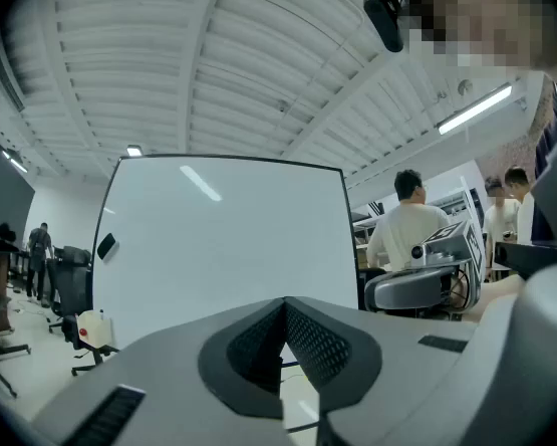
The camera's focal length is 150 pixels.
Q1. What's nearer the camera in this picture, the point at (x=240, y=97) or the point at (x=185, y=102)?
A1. point at (x=185, y=102)

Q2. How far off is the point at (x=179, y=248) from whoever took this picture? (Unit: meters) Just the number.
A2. 0.52

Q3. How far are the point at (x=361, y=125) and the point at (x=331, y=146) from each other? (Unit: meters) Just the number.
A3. 0.56

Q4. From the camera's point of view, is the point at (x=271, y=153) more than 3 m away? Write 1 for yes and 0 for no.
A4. 0

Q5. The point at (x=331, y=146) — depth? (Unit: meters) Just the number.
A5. 2.14

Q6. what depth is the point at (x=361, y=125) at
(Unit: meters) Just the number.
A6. 1.69

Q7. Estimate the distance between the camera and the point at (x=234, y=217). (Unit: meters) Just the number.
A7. 0.59

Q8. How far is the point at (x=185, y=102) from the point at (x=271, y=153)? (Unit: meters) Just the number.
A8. 1.44

